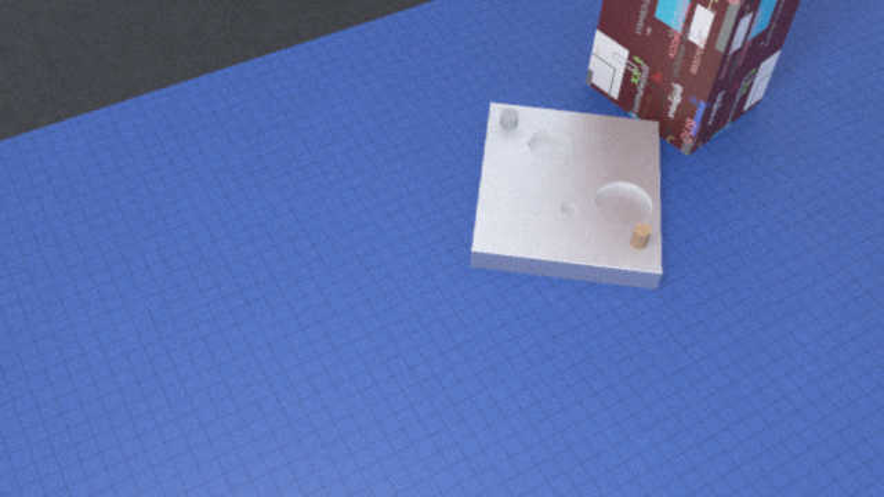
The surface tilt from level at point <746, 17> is 90 degrees.
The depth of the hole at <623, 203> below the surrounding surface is 5 mm.
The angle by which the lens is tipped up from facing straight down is 38 degrees.
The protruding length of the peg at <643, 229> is 13 mm.
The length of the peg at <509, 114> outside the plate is 8 mm.
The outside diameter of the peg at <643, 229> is 10 mm.
